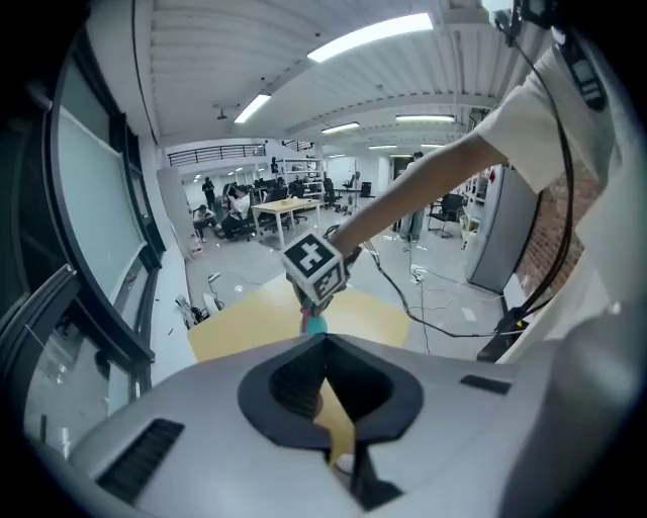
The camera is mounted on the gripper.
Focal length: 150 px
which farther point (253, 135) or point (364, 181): point (364, 181)
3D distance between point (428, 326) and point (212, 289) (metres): 2.6
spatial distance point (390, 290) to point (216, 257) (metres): 2.9
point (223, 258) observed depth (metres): 2.5
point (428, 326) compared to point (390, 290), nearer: point (428, 326)
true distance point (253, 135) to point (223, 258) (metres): 3.6
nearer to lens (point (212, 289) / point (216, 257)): point (212, 289)
